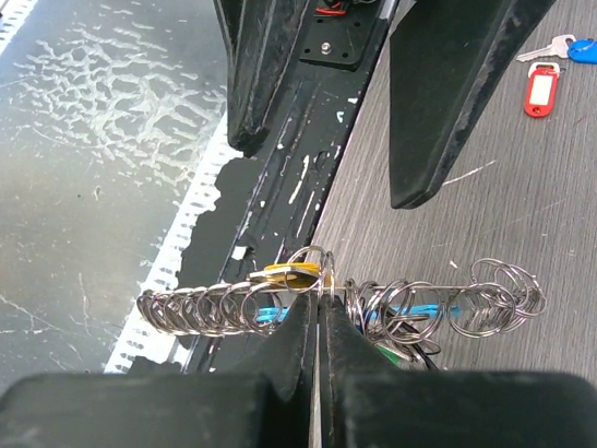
L/R offset to the blue tag at pixel column 584, row 50 from the tips in mm?
=> right 230
You're trying to reach the red-tagged key at pixel column 542, row 74. Move left or right?
=> right
how far is the blue tag at pixel column 584, row 50 in front of gripper along the direction its pointing
[mm] Number only.
=> 292
Along the viewing direction, how far away is the red-tagged key at pixel column 542, row 74 in mm? Number only.
=> 369
